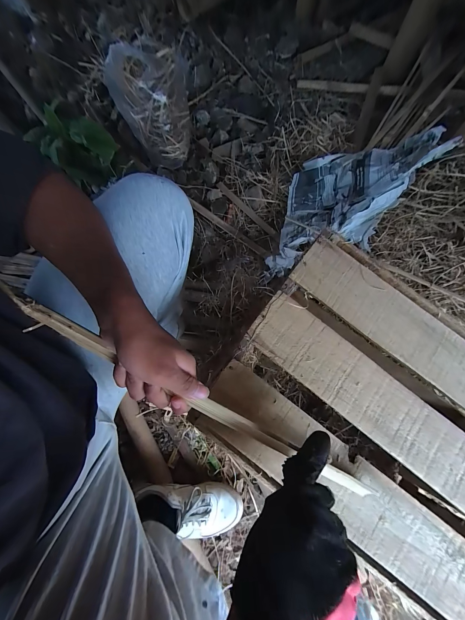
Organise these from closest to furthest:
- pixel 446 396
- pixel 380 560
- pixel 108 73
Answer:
1. pixel 380 560
2. pixel 446 396
3. pixel 108 73

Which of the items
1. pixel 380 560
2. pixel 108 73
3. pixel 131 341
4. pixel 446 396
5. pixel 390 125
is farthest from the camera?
pixel 390 125

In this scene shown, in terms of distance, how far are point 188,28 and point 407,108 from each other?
1.191 metres

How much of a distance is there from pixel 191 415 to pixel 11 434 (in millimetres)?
185

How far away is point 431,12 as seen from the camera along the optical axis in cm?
84.9

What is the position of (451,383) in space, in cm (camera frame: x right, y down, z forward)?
(33.0, 11.1, 36.8)

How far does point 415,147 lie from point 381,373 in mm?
863

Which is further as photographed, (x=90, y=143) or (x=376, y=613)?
(x=90, y=143)

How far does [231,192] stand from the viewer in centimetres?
91.4

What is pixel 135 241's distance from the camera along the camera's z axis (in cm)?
33.8

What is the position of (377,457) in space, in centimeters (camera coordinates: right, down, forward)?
(20.0, 20.2, 33.6)

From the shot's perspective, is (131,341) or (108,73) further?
(108,73)

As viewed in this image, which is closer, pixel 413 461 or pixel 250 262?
pixel 413 461

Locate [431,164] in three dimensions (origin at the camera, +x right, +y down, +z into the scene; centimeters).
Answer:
(61.6, -45.0, 75.6)

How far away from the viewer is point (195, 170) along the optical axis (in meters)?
0.956

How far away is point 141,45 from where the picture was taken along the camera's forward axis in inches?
30.62

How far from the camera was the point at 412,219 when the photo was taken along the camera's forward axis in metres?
0.757

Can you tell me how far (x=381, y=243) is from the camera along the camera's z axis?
78.0cm

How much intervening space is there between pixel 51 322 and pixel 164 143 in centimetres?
82.9

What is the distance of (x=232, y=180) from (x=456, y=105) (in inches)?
41.54

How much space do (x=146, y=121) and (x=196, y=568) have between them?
1.142m

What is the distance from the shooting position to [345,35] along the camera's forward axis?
1.057 meters

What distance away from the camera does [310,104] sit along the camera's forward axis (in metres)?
1.066
